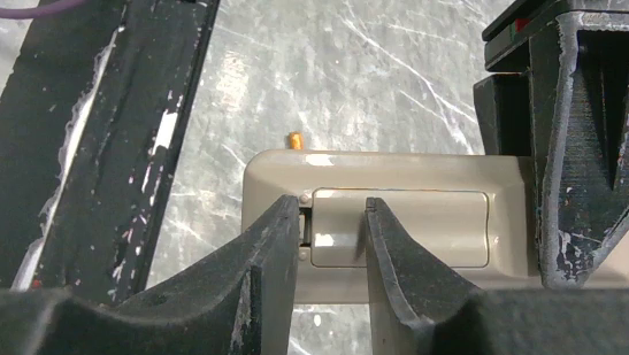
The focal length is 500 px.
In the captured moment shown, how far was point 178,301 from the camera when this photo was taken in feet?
0.25

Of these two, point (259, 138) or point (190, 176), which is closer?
point (190, 176)

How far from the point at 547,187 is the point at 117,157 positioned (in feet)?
1.05

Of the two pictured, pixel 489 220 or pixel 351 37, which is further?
pixel 351 37

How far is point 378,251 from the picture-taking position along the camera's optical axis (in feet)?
0.33

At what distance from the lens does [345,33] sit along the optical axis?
482 millimetres

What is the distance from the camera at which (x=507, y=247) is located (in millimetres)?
156

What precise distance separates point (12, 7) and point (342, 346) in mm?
362

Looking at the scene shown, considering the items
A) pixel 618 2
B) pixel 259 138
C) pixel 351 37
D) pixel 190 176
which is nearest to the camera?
pixel 618 2

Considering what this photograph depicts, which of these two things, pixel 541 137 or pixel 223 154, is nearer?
pixel 541 137

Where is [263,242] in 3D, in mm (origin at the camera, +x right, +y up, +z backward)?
(-10, -14, -107)

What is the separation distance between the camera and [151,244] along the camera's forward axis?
0.38 metres

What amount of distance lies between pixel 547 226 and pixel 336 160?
2.66 inches

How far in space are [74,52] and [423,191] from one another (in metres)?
0.33

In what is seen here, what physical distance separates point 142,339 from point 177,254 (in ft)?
1.15

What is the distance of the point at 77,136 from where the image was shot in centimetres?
37.2

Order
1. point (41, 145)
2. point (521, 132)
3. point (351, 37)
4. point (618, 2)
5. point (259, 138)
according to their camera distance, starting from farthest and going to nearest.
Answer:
point (351, 37), point (259, 138), point (41, 145), point (521, 132), point (618, 2)

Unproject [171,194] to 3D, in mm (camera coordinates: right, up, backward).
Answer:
(-108, -13, -391)

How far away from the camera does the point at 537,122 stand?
0.495ft

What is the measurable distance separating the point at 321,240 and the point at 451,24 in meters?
0.45

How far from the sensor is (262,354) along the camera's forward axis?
93mm

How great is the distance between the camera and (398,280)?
84 millimetres

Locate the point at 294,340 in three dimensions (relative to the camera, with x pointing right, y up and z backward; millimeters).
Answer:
(-14, -127, -399)
